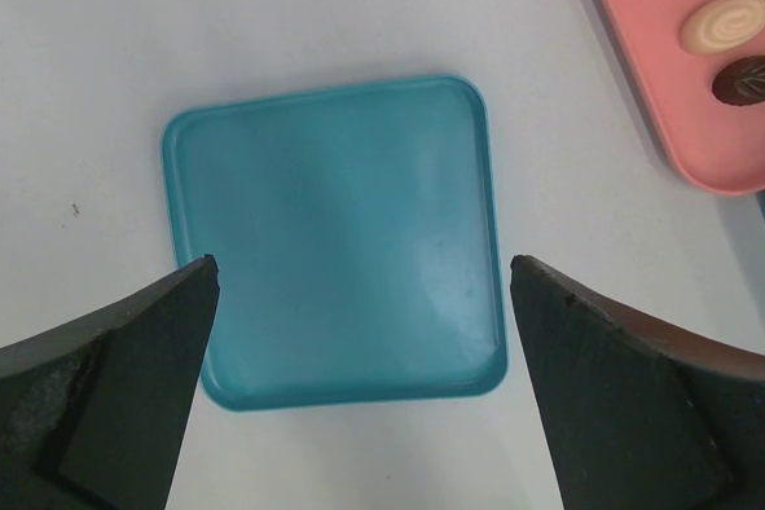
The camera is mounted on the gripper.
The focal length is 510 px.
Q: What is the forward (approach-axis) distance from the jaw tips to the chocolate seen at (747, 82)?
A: ~123 mm
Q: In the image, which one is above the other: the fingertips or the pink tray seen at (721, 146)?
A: the pink tray seen at (721, 146)
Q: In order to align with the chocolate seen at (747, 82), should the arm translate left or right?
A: right
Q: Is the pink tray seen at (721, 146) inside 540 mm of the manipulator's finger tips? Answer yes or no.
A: yes
